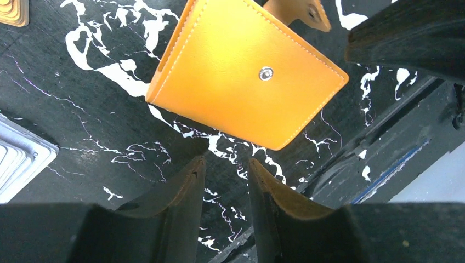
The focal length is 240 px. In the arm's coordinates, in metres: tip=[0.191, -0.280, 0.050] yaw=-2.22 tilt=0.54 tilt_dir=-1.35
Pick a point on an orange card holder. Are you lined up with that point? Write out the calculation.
Orange card holder: pixel (244, 79)
Where the gripper would land: (209, 138)
Error right in the picture ≈ 0.015 m
Error up in the picture ≈ 0.049 m
Picture right, in the arm's axes = (cos(yaw), sin(yaw)) = (cos(-2.22), sin(-2.22)) = (-0.605, -0.797)
Picture up, in the arm's axes = (-sin(yaw), cos(yaw)) = (0.797, -0.605)
Move = error right * picture right + error up * picture up = 0.015 * (-0.605, -0.797) + 0.049 * (0.797, -0.605) = (0.030, -0.042) m
New position = tip + move = (0.191, -0.280) + (0.030, -0.042) = (0.221, -0.322) m
Distance to move = sqrt(0.030^2 + (-0.042)^2) = 0.052 m
Lined up (within 0.02 m)? 0.052 >= 0.02, so no
